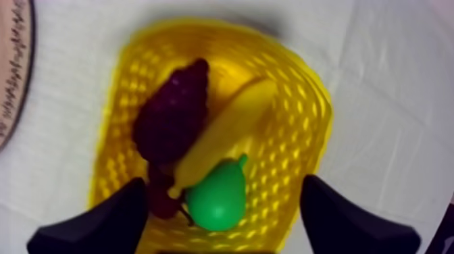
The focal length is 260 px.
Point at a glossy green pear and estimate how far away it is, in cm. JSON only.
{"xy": [218, 198], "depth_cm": 25.2}
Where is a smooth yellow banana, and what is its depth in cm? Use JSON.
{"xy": [226, 129], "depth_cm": 26.3}
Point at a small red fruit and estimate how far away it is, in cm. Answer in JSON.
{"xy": [161, 198], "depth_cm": 24.9}
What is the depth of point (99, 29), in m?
0.244
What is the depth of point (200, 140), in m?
0.254
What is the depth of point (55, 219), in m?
0.268
